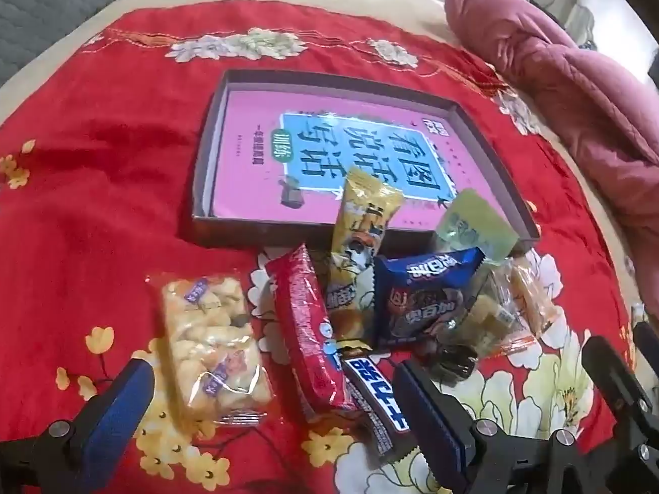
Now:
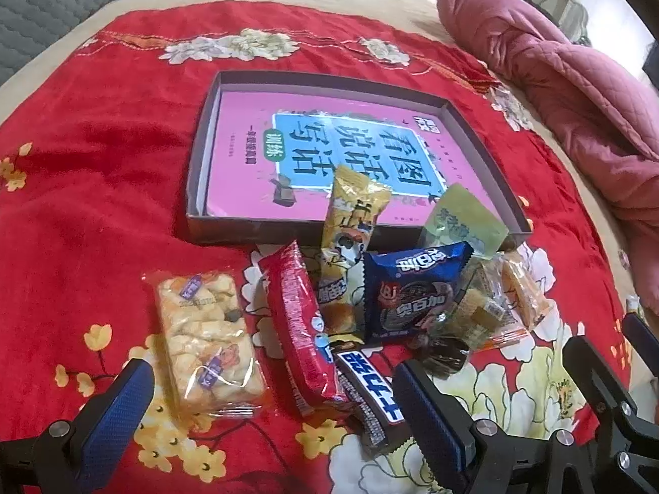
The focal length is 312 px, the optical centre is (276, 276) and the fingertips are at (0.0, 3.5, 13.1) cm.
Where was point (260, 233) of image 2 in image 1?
[267, 236]
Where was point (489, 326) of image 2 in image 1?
[498, 333]
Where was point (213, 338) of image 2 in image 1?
[218, 343]
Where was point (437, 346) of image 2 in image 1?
[445, 353]
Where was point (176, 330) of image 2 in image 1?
[180, 334]
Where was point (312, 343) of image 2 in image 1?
[320, 350]
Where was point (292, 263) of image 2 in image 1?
[301, 267]
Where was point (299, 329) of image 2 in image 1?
[307, 335]
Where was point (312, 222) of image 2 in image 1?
[321, 225]
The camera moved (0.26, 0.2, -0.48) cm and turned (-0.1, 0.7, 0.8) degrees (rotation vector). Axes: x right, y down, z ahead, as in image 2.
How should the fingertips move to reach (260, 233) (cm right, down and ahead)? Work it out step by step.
Same point in image 1: (267, 236)
Lens distortion: small
With the camera's turn undone = (267, 236) rotated by (0.1, -0.7, -0.8) degrees = (263, 236)
Shift in x = 263 − 260 = 3 px, too small to triangulate
Estimated depth ≈ 20.6 cm
Right of the camera = (x − centre x) × depth ÷ focal length = (260 − 276) × 20.6 ÷ 312 = -1.1 cm
Down from the camera = (y − centre y) × depth ÷ focal length = (233 − 276) × 20.6 ÷ 312 = -2.8 cm
Offset = (right, down, depth) − fingertips = (-1.1, -2.8, 20.6) − (0.0, 3.5, 13.1) = (-1.1, -6.3, 7.5) cm
Between the fingers? no
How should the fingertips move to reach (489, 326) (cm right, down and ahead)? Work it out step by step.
Same point in image 1: (498, 333)
Lens distortion: too large to triangulate
Estimated depth ≈ 17.0 cm
Right of the camera ≈ 14.2 cm
Down from the camera ≈ 3.4 cm
Offset = (right, down, depth) − fingertips = (14.2, 3.4, 17.0) − (0.0, 3.5, 13.1) = (14.2, -0.1, 3.9) cm
Between the fingers? no
